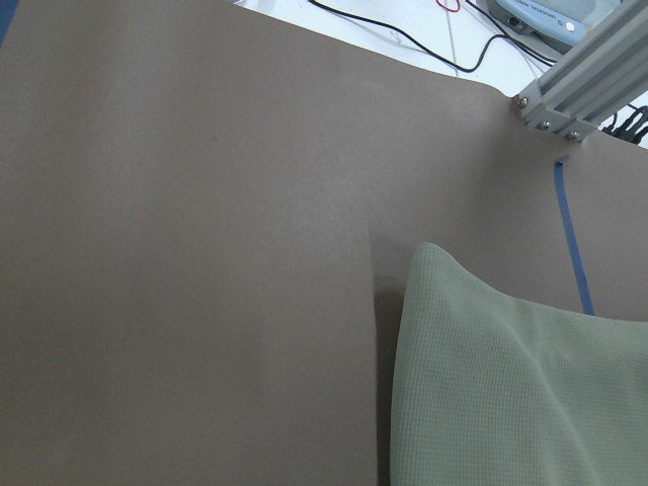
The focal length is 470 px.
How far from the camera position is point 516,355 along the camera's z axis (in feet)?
0.900

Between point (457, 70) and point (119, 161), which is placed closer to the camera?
point (119, 161)

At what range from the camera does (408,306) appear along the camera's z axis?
263mm

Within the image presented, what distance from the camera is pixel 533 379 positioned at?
0.272 metres

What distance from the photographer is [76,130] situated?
24.6 centimetres

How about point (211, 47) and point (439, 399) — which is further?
point (211, 47)

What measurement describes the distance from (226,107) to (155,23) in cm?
7.1

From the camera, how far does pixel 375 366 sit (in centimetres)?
25.9

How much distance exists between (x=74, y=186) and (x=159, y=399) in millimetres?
113

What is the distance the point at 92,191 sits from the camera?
0.236m

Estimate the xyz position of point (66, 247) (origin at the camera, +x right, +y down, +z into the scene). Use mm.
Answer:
(-121, 1, 220)

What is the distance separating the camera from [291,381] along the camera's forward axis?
236 mm

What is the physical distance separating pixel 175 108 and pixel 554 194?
293mm

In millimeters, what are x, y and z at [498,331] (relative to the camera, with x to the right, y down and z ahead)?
(102, 50, 276)

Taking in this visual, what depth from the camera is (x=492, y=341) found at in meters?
0.271

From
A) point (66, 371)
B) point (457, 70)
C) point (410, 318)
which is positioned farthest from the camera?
point (457, 70)

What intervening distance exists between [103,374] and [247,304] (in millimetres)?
73

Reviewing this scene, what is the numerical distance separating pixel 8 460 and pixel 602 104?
0.442m

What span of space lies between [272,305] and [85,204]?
10.6cm

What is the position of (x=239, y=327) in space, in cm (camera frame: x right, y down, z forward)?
(-4.3, 4.1, 23.6)

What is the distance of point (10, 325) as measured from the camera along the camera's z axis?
7.83 inches

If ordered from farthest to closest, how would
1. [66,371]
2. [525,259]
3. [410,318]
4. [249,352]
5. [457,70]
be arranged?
[457,70] > [525,259] > [410,318] > [249,352] > [66,371]
